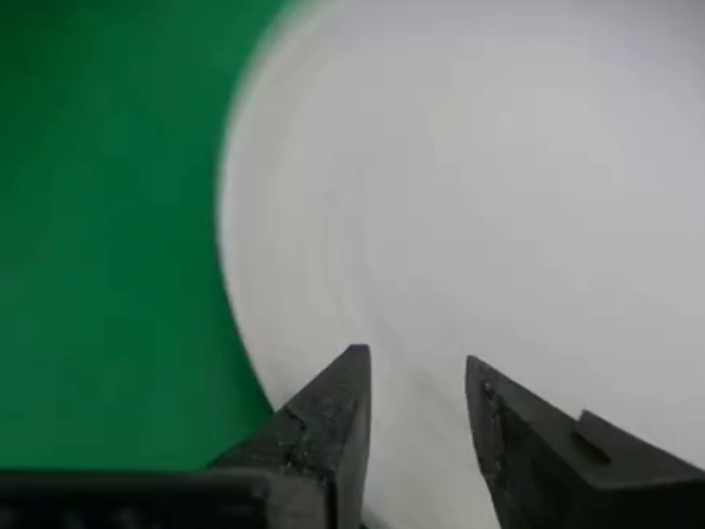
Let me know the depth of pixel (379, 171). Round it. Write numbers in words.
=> Fifteen centimetres.
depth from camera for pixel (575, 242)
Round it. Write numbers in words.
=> Fifteen centimetres.
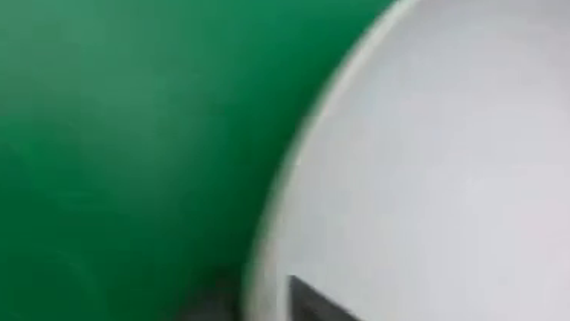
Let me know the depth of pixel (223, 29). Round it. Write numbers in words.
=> Eleven centimetres.
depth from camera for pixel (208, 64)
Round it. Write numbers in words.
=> Eleven centimetres.
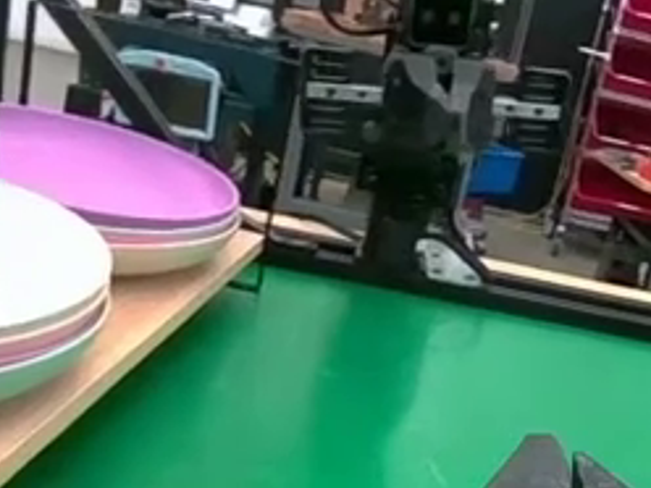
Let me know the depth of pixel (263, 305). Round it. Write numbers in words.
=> Sixty-six centimetres.
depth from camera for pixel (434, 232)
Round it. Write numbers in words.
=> Seventy-five centimetres.
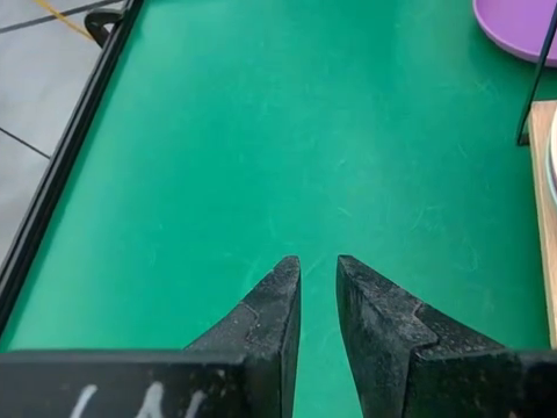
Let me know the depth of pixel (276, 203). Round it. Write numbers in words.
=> Thirty-six centimetres.
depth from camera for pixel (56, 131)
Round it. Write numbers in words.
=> Two hundred eight centimetres.
